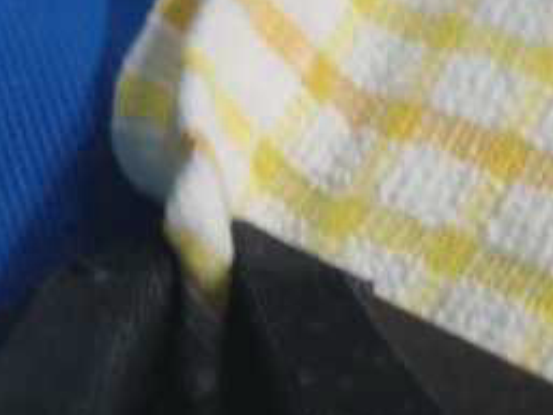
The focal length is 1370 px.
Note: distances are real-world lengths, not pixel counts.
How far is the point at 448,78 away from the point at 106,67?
0.043 meters

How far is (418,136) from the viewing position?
16.8 cm

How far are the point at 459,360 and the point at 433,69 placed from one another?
0.065 metres

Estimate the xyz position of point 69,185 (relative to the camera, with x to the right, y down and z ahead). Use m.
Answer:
(-0.025, -0.003, 0.166)

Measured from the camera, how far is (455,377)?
0.359 feet

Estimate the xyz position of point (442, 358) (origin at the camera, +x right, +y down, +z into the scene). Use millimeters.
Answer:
(14, 12, 114)

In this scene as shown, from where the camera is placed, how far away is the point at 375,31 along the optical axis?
0.175 metres

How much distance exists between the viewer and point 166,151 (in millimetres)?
156

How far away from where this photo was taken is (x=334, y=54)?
0.173 metres

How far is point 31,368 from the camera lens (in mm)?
109

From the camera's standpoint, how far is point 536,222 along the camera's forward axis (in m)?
0.164

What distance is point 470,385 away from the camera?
10.7 cm

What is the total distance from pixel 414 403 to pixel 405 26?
0.082m

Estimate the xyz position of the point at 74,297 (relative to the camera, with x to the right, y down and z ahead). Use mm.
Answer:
(-19, 8, 125)

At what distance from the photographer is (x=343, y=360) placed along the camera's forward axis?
111mm

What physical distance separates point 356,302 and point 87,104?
0.192 ft
